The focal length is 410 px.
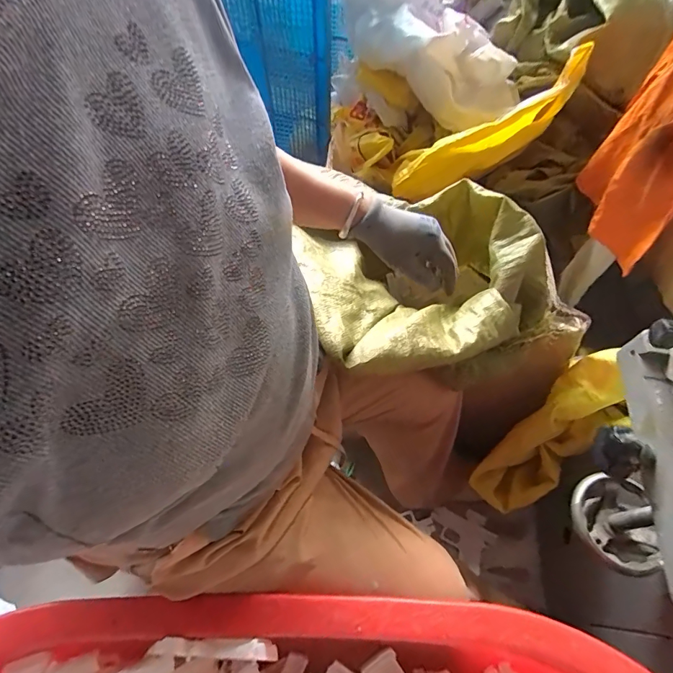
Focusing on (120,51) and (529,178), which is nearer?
(120,51)

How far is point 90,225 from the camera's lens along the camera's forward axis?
170 millimetres

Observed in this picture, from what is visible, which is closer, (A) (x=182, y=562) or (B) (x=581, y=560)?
(A) (x=182, y=562)

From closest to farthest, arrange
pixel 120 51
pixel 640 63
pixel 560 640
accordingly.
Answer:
pixel 120 51
pixel 560 640
pixel 640 63

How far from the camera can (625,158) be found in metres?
0.807

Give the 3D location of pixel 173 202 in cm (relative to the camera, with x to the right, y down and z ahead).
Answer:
(-8.3, -6.8, 20.8)

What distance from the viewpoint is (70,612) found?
1.370 feet

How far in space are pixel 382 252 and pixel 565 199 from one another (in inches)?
31.62

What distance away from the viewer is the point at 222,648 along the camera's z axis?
1.333ft

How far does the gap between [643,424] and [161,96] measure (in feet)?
1.270

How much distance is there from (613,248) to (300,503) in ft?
2.760

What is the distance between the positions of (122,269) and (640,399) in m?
0.376

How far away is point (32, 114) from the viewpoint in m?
0.151

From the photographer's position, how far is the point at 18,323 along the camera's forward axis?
15.3 centimetres

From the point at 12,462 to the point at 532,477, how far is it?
829mm

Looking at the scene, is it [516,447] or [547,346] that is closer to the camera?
[547,346]

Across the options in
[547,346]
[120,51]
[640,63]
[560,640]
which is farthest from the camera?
[640,63]

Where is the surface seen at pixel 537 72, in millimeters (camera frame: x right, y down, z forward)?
(490, -643, 996)

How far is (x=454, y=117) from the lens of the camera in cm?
104.4

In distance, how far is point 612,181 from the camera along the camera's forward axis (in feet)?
2.767

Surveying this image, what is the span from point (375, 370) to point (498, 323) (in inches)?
7.82

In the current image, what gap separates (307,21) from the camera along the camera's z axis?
909 millimetres

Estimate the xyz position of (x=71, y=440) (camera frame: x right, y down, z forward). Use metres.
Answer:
(-0.121, 0.048, 0.187)
